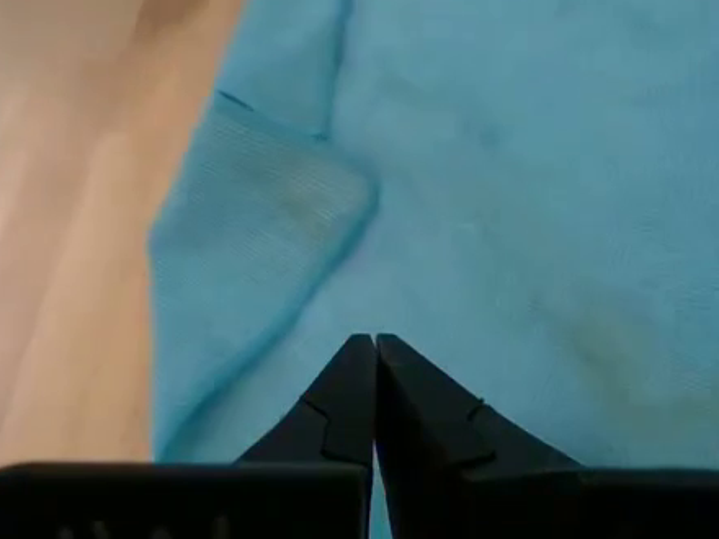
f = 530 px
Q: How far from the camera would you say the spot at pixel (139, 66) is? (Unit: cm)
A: ~27.4 centimetres
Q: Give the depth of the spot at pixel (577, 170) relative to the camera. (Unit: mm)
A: ~184 millimetres
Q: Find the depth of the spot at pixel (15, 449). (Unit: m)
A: ~0.220 metres
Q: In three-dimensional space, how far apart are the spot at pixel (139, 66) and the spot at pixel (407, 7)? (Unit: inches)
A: ~5.7 inches
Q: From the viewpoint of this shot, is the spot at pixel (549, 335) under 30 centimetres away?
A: Yes
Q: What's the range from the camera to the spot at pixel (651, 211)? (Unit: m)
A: ~0.173 metres
